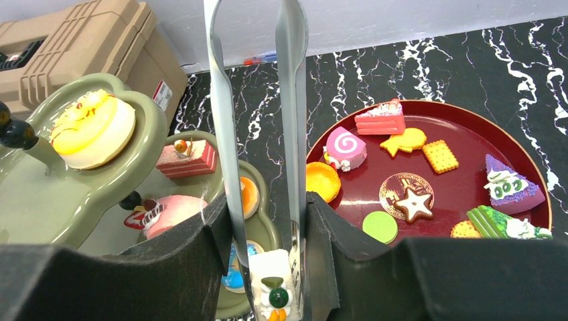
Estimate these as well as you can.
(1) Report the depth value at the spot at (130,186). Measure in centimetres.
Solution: 22
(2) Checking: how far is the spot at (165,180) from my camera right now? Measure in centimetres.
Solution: 36
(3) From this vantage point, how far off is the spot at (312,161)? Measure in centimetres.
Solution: 45
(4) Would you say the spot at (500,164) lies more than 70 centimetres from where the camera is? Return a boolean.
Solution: False
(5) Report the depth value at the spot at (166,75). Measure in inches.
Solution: 23
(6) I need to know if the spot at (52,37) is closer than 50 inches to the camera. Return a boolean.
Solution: True
